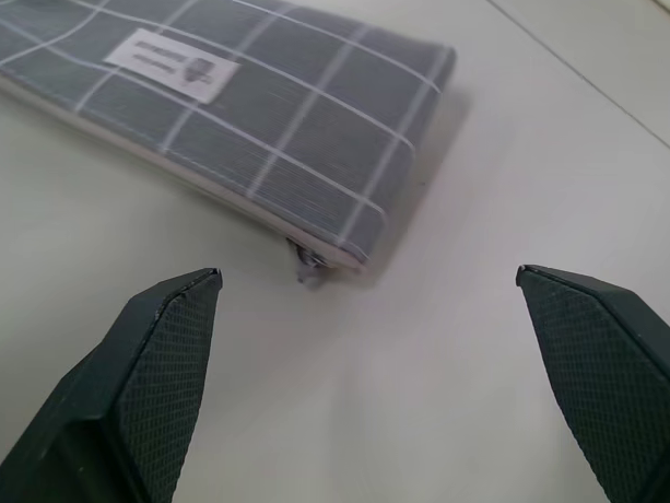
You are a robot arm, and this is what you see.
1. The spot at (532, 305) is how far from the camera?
9.7 cm
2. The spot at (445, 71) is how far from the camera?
20.6 cm
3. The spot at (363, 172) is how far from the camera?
17.3 cm
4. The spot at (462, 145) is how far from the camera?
21.5 cm
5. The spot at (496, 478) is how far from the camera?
14.5 cm
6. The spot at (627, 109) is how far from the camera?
23.7 cm
